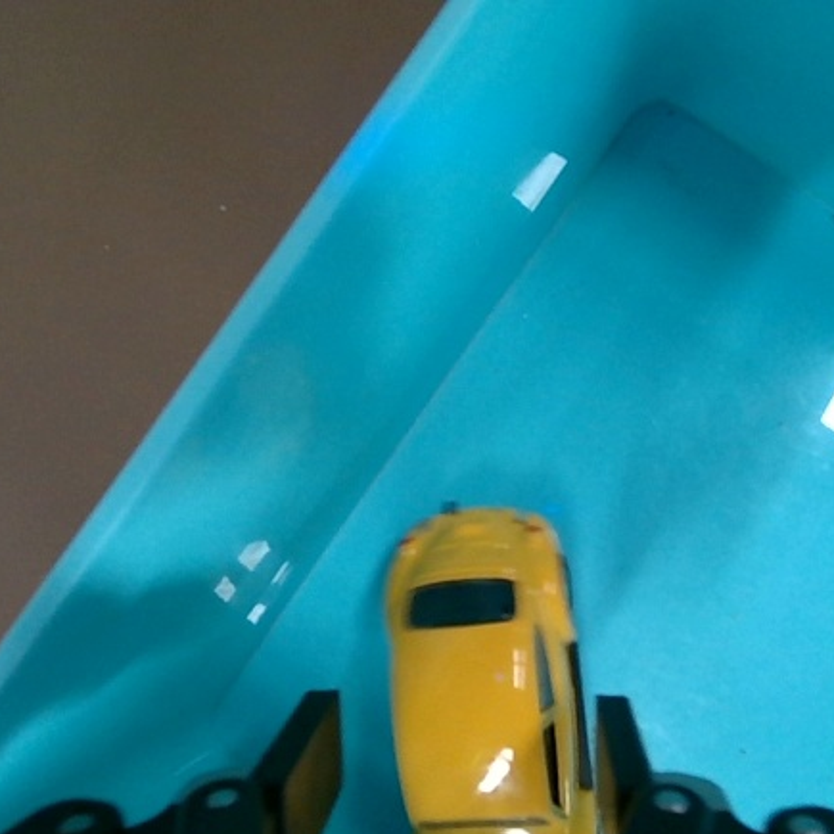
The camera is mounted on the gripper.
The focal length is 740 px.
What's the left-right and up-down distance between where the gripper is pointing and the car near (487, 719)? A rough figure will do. Right by 4 mm / up by 3 mm
